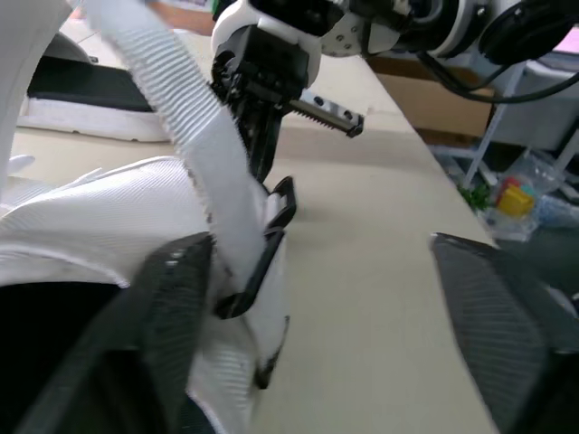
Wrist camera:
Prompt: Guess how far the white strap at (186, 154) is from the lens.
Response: about 0.071m

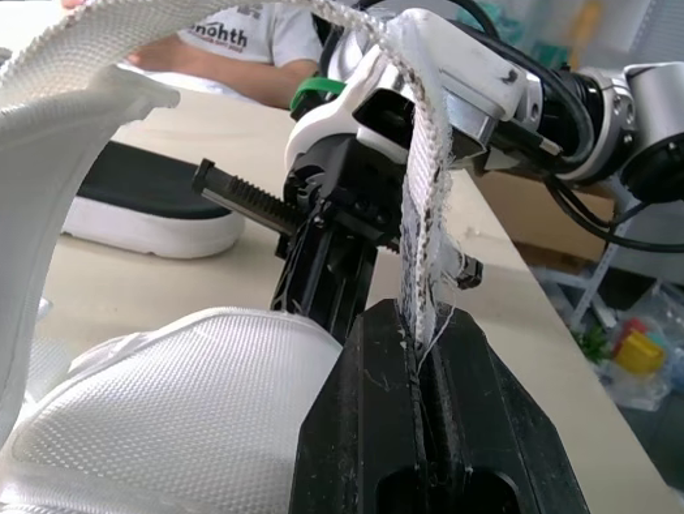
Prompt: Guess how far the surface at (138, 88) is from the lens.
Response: about 0.084m

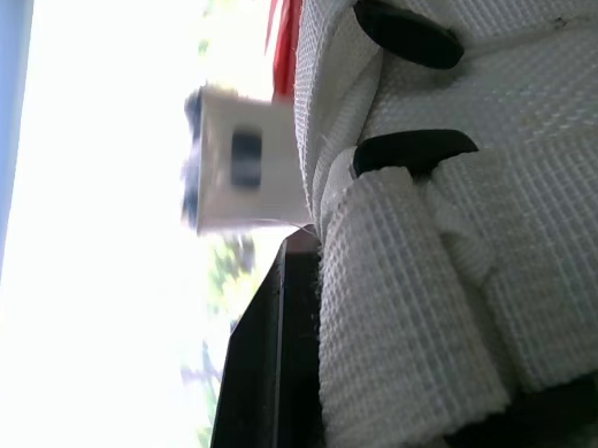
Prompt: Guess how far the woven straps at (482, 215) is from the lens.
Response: about 0.054m

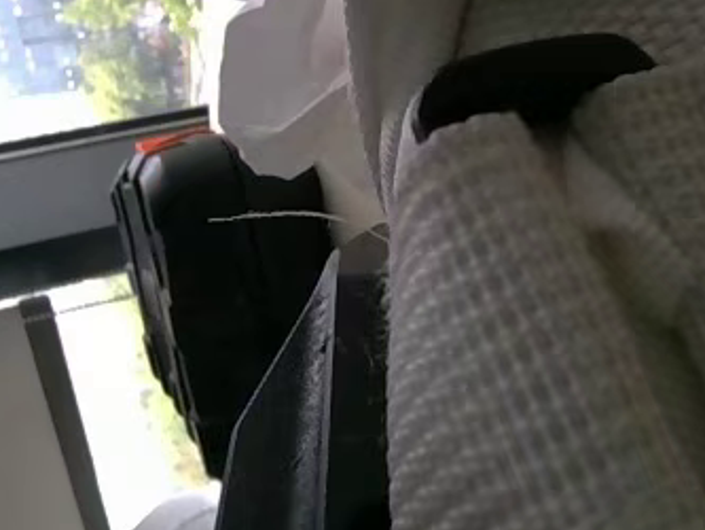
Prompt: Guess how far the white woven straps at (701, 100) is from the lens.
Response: about 0.055m

